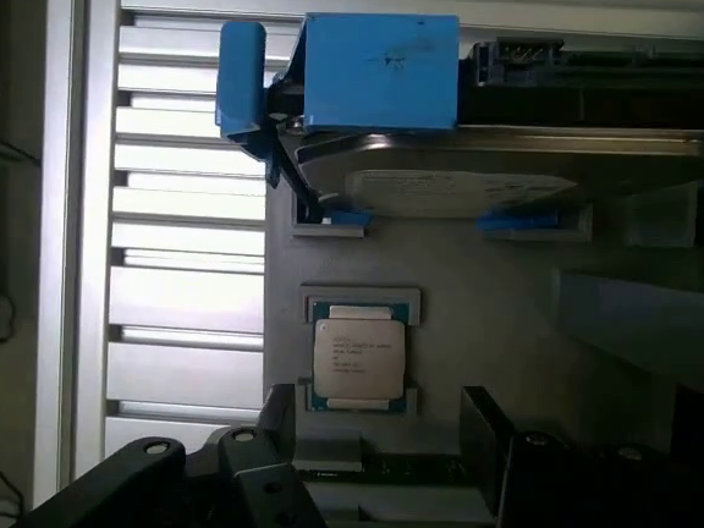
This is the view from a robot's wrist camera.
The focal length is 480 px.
Please compute the straight-line distance between point (69,23) and point (121,43). Answer in cm. Return JSON. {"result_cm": 2.7}
Depth estimate for point (121,43), please. Answer in cm. Return JSON. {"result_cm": 23.6}
In terms of distance from the camera, does point (242,445) exceed point (663,263)? Return JSON. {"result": false}
